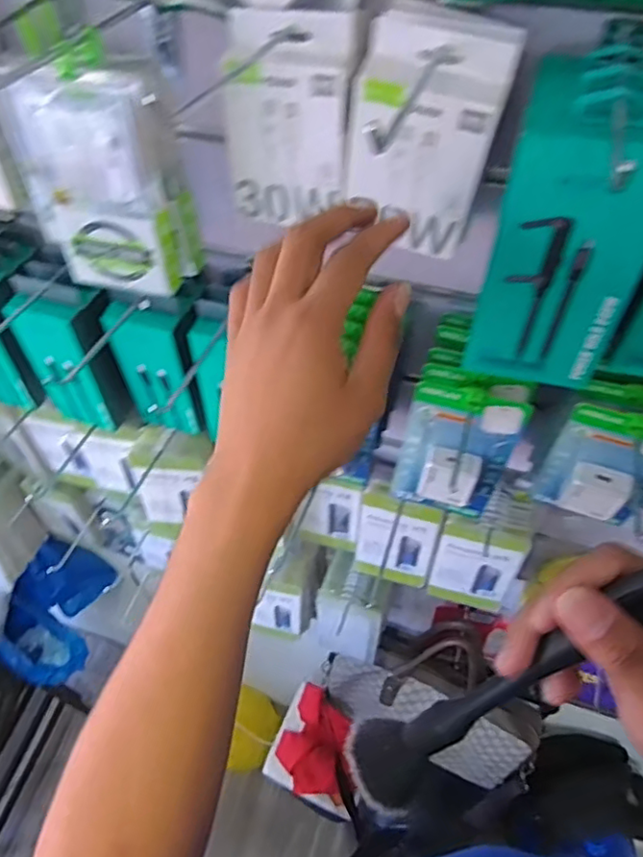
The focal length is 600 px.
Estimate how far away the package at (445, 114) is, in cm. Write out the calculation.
Endpoints: (471, 14), (401, 247)
Physical size ~ 15.0 cm
Apparent size = sqrt((471 - 401)**2 + (247 - 14)**2) = 243 px
Depth = focal length * physical size / apparent size = 600 * 15.0 / 243 = 37.0 cm
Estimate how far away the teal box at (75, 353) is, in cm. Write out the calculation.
Endpoints: (53, 281), (89, 426)
Physical size ~ 15.2 cm
Apparent size = sqrt((89 - 53)**2 + (426 - 281)**2) = 149 px
Depth = focal length * physical size / apparent size = 600 * 15.2 / 149 = 61.2 cm
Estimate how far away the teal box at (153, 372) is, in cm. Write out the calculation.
Endpoints: (144, 298), (158, 426)
Physical size ~ 12.8 cm
Apparent size = sqrt((158 - 144)**2 + (426 - 298)**2) = 129 px
Depth = focal length * physical size / apparent size = 600 * 12.8 / 129 = 59.5 cm
